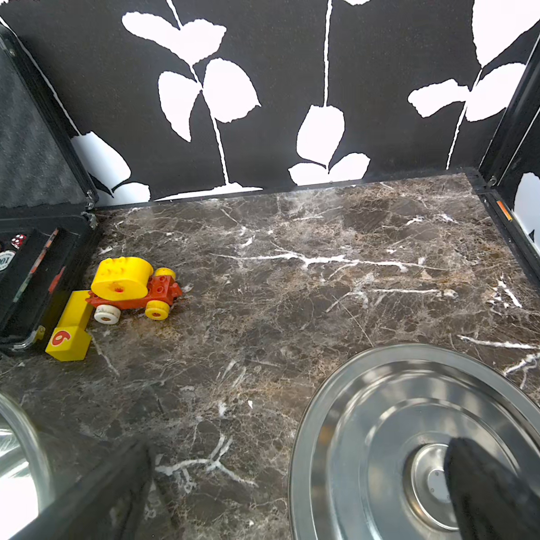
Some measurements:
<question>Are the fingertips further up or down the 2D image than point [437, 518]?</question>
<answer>up</answer>
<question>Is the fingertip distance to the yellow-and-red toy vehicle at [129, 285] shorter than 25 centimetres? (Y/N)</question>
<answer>N</answer>
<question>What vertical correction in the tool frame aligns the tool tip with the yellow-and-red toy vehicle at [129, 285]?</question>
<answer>down by 8.0 centimetres</answer>
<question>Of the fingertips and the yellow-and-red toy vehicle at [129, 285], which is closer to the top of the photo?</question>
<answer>the yellow-and-red toy vehicle at [129, 285]</answer>
